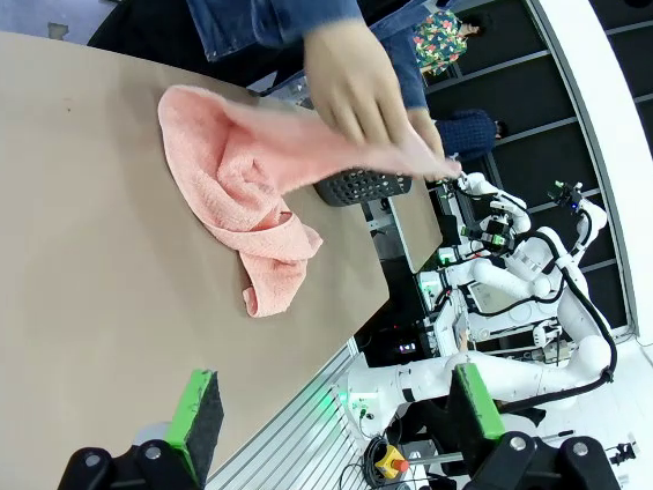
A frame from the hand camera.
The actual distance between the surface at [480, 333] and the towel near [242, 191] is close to two hundred eighty-eight centimetres.
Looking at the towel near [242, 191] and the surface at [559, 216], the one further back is the surface at [559, 216].
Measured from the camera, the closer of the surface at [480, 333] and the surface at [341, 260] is the surface at [341, 260].
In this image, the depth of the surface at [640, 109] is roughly three hundred twenty-eight centimetres.
